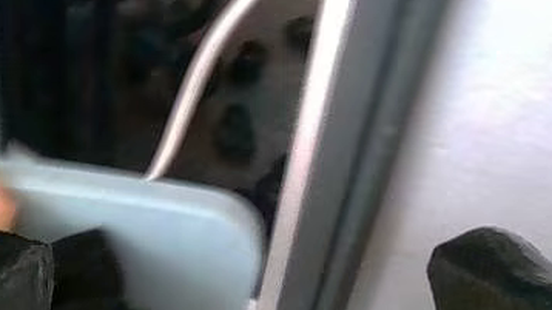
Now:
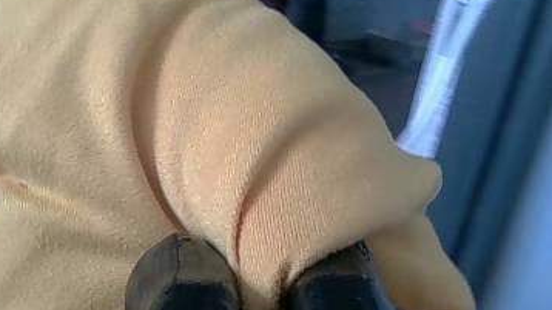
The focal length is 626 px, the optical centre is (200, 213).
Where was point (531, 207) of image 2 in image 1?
[447, 24]
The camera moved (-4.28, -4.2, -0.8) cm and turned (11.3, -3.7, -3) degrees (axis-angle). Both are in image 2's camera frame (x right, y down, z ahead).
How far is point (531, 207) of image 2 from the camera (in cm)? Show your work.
Same point in image 1: (447, 24)
Lens distortion: small
With the camera's turn undone = (447, 24) rotated by (-11.3, 3.7, 3) degrees = (491, 163)
Shift in y = 163 − 207 = -44 px
Pixels from centre = 163 − 213 = -50 px
Depth = (focal length × move down − pixels from centre × move ahead) / shift = (626 × (-4.2) − (-50) × (-0.8)) / (-44) = (-2629.2 − 40) / (-44) = -2669.2 / (-44) = 60.7 cm
